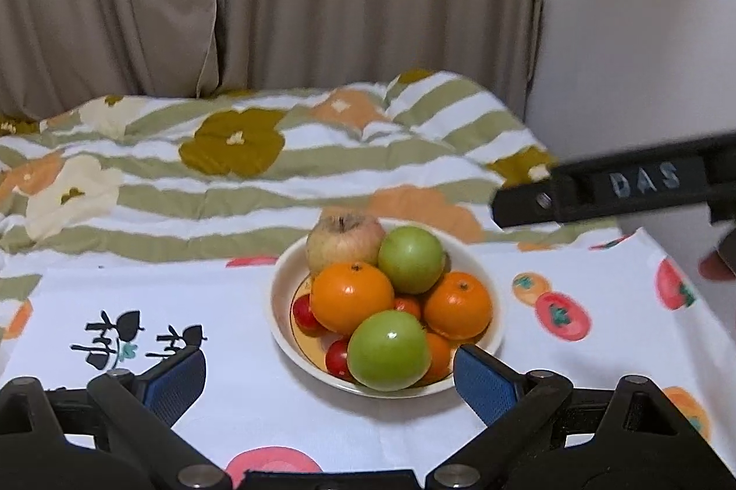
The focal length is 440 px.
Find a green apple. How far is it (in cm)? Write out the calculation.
Position in the image: (388, 349)
Opposite edges: (347, 361), (426, 341)
Span in the image = sqrt((426 - 347)^2 + (361 - 341)^2) = 81 px
Actual span: about 5.1 cm
Depth = focal length * actual span / span in the image = 440 * 5.1 / 81 = 27.7 cm
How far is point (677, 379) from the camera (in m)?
0.30
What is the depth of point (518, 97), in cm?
134.3
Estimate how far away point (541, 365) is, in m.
0.33
